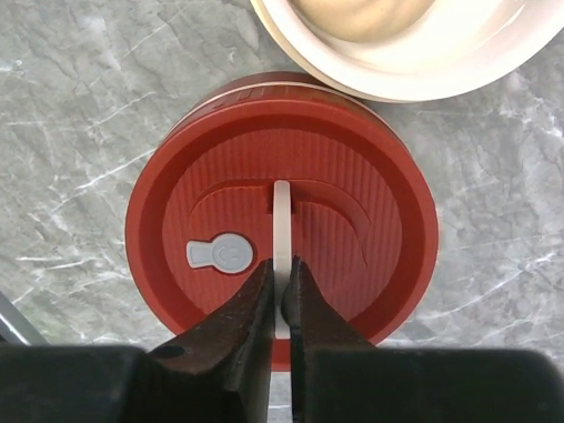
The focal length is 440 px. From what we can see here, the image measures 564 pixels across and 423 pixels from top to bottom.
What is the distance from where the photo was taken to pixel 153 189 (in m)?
0.150

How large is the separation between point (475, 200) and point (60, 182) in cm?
21.1

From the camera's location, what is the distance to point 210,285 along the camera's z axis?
17.2cm

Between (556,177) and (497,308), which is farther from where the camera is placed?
(497,308)

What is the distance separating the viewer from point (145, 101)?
0.659 feet

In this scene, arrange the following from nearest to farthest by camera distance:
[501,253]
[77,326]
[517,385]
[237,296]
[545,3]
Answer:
[517,385] → [237,296] → [545,3] → [501,253] → [77,326]

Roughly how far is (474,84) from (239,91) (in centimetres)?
7.8

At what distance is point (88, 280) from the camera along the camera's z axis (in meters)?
0.247

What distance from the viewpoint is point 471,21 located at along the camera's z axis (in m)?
0.158

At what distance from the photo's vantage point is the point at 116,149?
8.33 inches

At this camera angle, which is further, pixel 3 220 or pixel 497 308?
pixel 497 308

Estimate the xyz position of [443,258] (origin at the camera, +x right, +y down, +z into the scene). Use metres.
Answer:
(0.090, 0.026, 0.240)

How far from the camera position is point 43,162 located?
8.46 inches

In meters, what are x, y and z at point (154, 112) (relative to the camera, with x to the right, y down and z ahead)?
(-0.058, -0.045, 0.203)

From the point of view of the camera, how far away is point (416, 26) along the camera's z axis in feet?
0.538

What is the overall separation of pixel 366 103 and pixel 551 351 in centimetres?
20.8

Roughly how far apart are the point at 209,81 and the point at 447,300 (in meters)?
0.181

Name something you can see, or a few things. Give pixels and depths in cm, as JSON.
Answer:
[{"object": "thin white handle", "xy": [281, 214], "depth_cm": 14.7}]
